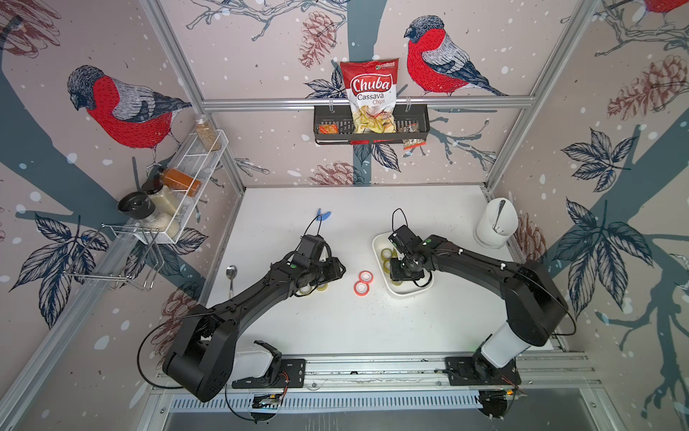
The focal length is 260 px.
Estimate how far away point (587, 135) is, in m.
0.74
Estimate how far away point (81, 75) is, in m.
0.56
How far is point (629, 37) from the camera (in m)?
0.63
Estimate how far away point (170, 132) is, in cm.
82.3
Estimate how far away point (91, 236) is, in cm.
58.0
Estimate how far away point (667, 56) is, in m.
0.56
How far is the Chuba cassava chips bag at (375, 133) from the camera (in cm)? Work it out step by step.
Opposite edges: (355, 133), (395, 133)
Real span ≈ 13.6 cm
Span in pixels = 395 − 355 = 40 px
Depth = focal length × real span / span in pixels = 260 × 13.6 / 40 = 88.4 cm
